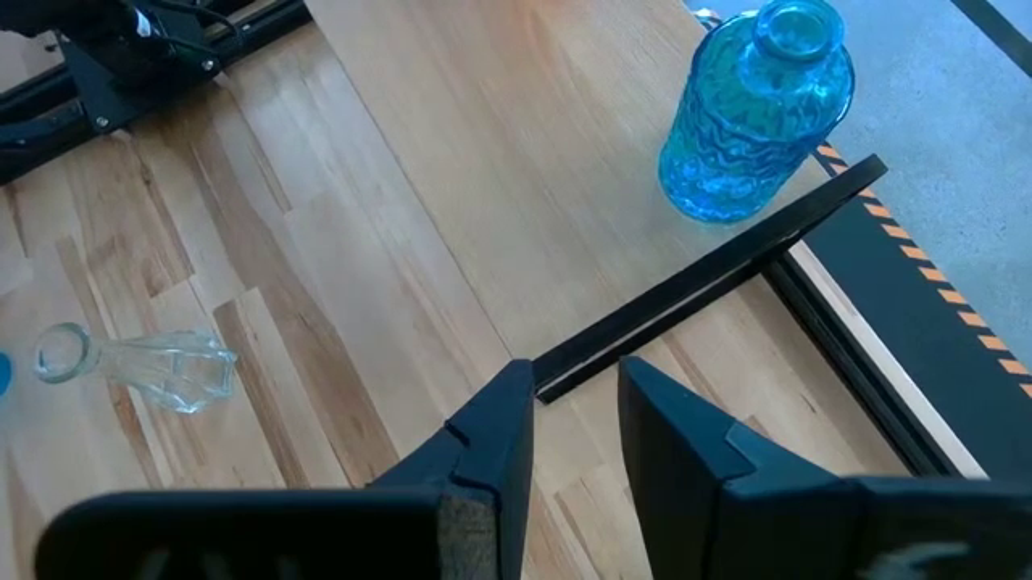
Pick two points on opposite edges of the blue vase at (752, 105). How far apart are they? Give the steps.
True size: about 6.1 cm
Edge pixels: (695, 53), (807, 155)
Size in pixels = sqrt((807 - 695)^2 + (155 - 53)^2) = 151 px
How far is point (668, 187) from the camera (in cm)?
27.9
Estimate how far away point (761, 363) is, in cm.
40.3
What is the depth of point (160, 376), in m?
0.434
